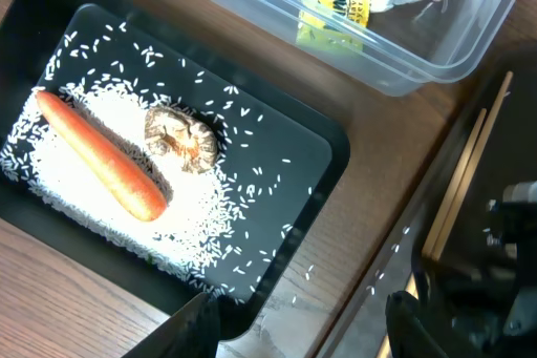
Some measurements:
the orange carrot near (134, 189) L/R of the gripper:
left
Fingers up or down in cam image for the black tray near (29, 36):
up
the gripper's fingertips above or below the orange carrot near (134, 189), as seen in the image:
below
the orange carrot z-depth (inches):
10.3
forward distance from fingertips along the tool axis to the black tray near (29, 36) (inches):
8.7
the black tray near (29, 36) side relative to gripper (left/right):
left
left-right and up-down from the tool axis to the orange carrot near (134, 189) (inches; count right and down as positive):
[-5.1, 1.7]
